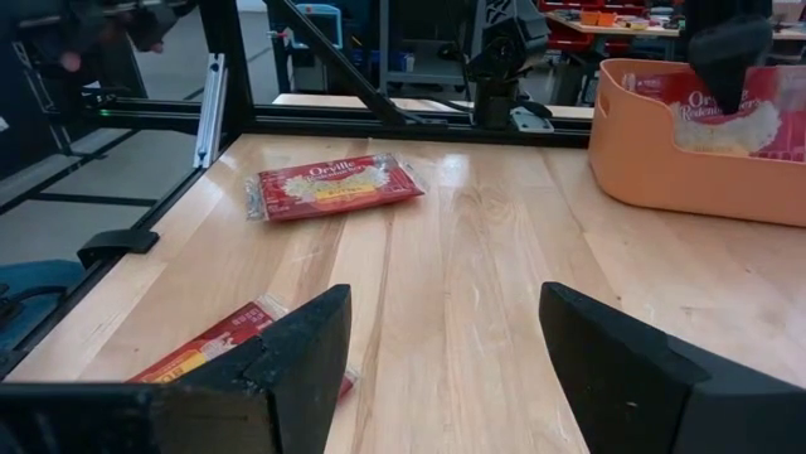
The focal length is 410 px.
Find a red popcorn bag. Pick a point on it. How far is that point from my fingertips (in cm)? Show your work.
Where the fingertips would meet: at (444, 298), depth ≈ 10.9 cm
Red popcorn bag: at (345, 184), depth ≈ 42.4 cm
Ahead = object depth - fingertip depth = 42.4 - 10.9 = 31.5 cm
Right of the fingertips ≈ -7.2 cm
Down from the fingertips ≈ -6.4 cm
Distance = √(ahead² + right² + down²) = √(31.5² + (-7.2)² + (-6.4)²) = 32.9 cm
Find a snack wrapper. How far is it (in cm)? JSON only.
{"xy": [265, 310], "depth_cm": 28.8}
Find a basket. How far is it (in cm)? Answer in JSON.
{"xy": [656, 175], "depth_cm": 40.3}
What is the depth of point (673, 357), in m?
0.065
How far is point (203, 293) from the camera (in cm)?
31.2
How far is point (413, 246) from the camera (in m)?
0.368
